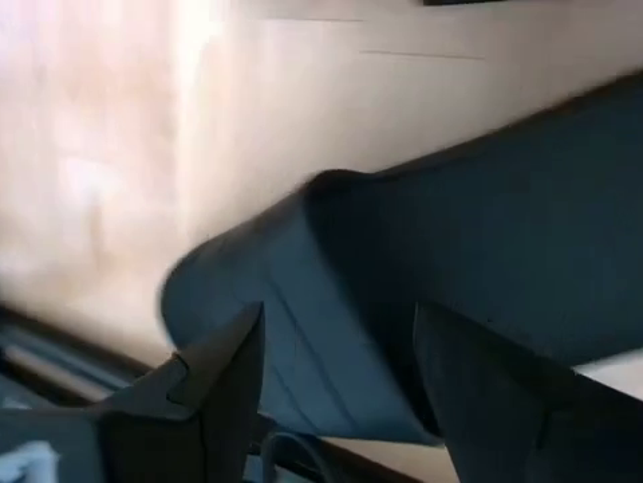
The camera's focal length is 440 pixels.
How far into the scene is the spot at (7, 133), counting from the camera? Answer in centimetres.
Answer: 26.9 centimetres
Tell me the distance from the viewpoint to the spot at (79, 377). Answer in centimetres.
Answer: 28.6 centimetres
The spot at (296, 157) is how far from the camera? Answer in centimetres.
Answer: 19.3 centimetres
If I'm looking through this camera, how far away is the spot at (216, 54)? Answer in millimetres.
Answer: 194 millimetres
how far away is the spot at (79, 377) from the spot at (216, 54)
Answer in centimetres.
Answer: 23.3 centimetres
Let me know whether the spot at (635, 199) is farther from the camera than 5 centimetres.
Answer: Yep
